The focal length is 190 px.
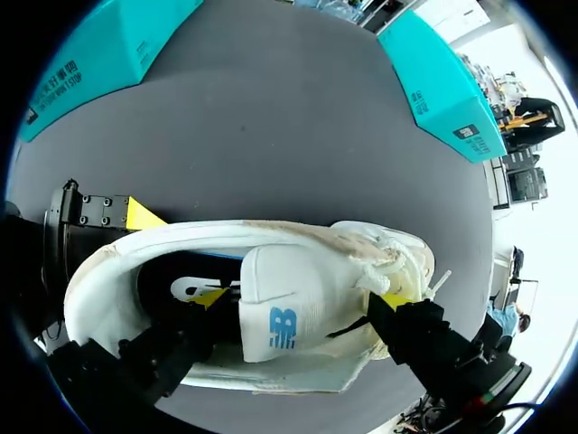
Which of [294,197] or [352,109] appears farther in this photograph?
[352,109]

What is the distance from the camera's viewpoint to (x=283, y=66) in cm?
17.9

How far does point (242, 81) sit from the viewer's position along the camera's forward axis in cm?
16.0

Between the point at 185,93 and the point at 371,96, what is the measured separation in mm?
252

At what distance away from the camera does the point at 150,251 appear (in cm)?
7.4

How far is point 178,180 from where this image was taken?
5.36 inches

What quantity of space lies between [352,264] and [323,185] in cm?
10.5

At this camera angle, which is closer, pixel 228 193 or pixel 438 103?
pixel 228 193

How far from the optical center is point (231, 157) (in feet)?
0.51

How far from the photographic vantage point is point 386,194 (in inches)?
8.53

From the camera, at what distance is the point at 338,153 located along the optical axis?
0.20 meters

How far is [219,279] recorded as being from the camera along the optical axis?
0.11 meters

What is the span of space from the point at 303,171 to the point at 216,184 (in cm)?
8.3

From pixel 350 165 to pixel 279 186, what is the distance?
8.7cm

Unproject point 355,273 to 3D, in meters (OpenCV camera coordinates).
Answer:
(0.030, 0.028, 0.100)

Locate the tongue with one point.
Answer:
[289, 272]

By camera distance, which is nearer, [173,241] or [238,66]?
[173,241]

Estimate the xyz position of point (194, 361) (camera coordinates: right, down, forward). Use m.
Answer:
(-0.046, 0.060, 0.056)
